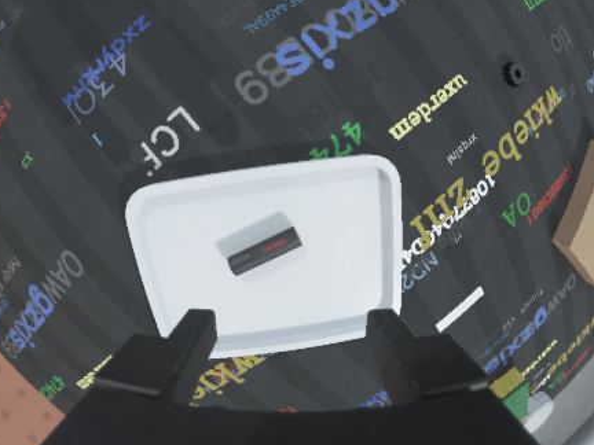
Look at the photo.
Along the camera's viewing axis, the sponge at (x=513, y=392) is 26.2 cm out.
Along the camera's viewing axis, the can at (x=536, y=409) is 29.4 cm out.
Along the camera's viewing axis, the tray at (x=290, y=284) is 21.9 cm out.
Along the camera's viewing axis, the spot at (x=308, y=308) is 22.6 cm out.
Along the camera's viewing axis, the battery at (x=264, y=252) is 19.5 cm out.
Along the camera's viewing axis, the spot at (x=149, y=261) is 19.9 cm out.
